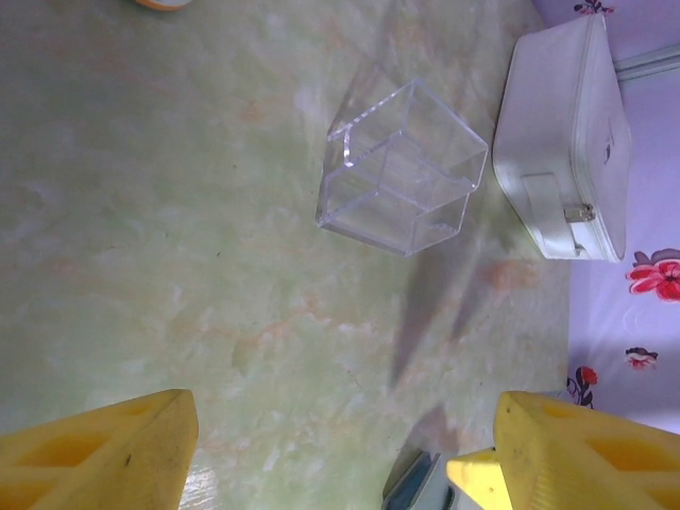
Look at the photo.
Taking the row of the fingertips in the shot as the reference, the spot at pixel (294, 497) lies below it.
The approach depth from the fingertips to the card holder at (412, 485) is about 0.132 meters.
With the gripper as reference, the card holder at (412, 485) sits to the right.
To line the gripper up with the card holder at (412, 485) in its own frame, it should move 0.055 meters right and 0.250 meters down.
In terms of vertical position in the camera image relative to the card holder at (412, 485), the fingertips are further up.
